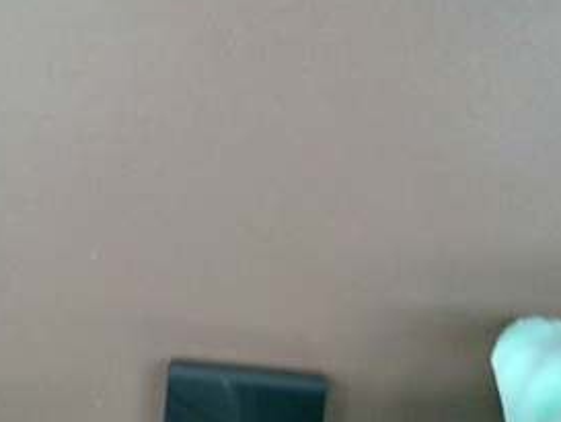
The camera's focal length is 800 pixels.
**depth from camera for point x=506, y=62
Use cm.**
35.7 cm

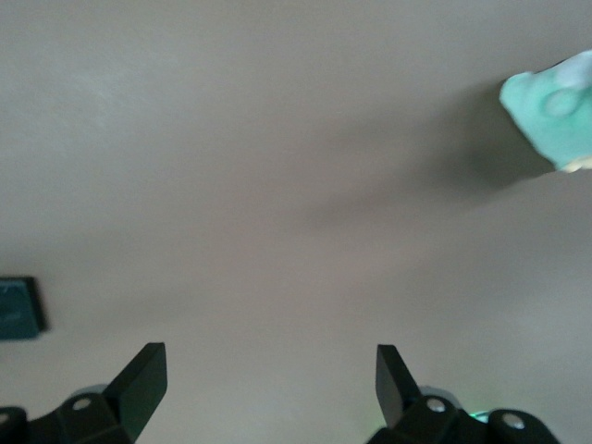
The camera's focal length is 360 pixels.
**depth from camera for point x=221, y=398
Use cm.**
52.3 cm

